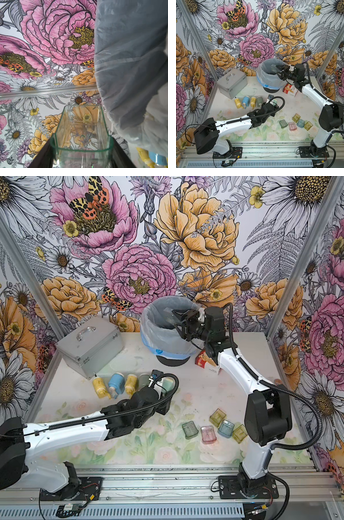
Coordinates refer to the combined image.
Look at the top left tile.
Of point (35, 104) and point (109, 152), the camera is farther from point (35, 104).
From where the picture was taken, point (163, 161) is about 12 in away.
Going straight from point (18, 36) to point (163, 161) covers 24 in.
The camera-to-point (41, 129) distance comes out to 27 in.
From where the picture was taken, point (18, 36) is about 12 in away.
